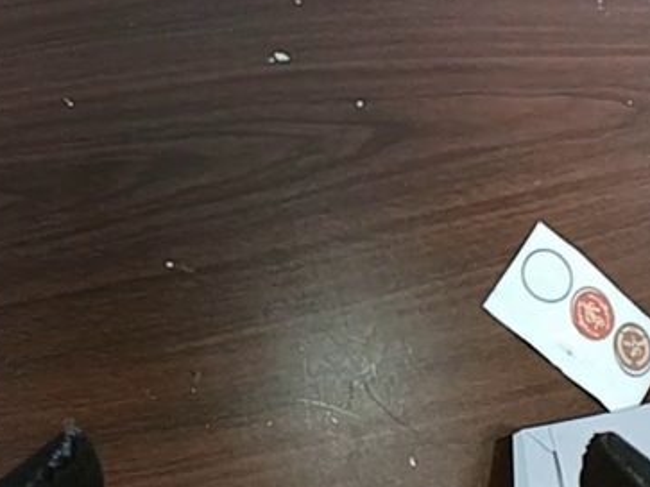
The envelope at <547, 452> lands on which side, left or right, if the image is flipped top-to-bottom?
Right.
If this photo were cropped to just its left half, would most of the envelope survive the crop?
No.
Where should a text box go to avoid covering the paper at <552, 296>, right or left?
Left.
